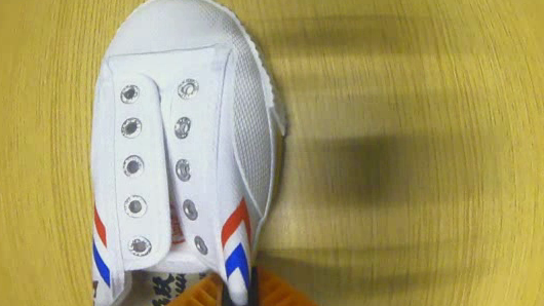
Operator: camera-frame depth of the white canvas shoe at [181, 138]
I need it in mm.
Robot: Approximately 133 mm.
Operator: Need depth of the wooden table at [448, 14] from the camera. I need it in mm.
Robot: Approximately 171 mm.
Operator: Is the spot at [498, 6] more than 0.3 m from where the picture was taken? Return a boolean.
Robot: False
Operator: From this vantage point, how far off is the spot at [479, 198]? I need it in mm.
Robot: Approximately 168 mm.
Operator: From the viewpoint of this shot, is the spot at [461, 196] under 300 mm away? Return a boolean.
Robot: True
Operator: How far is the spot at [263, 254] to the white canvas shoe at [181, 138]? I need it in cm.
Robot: Approximately 9.0 cm.
